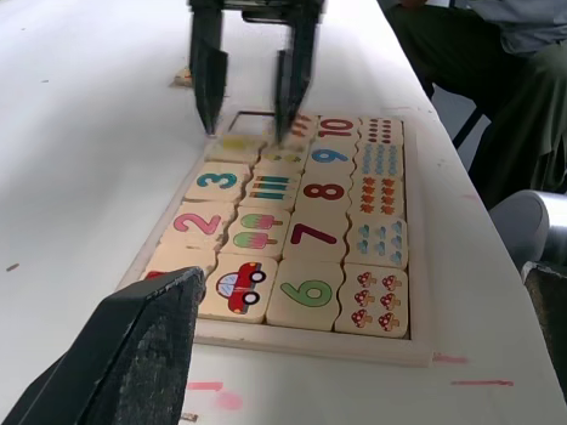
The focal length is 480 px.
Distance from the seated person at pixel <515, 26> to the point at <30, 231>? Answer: approximately 101.7 centimetres
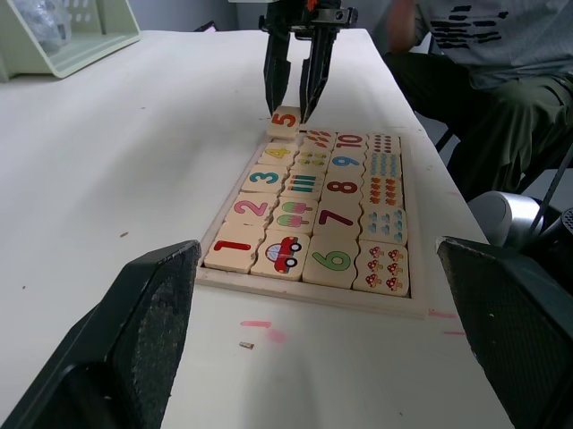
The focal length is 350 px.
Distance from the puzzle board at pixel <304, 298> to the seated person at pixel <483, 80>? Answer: approximately 105.4 centimetres
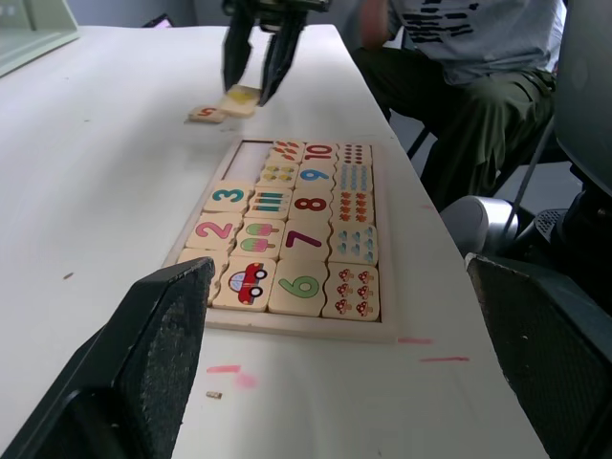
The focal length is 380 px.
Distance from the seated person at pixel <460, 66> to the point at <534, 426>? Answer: approximately 107.5 centimetres
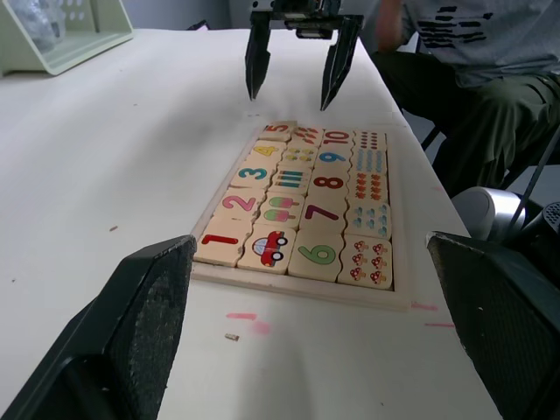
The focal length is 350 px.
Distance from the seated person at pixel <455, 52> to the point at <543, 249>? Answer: approximately 85.2 centimetres
